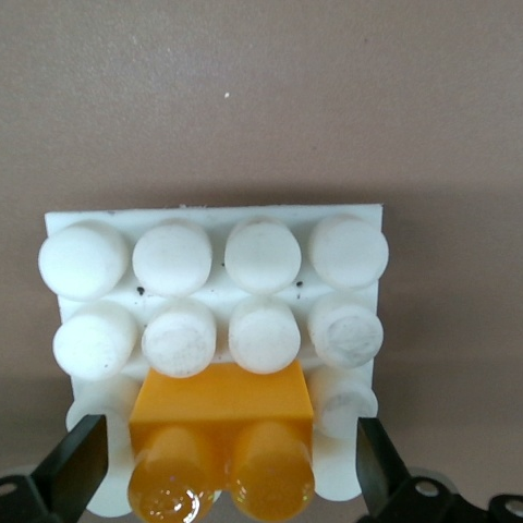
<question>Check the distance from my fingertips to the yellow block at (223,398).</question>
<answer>0.9 inches in a straight line.</answer>
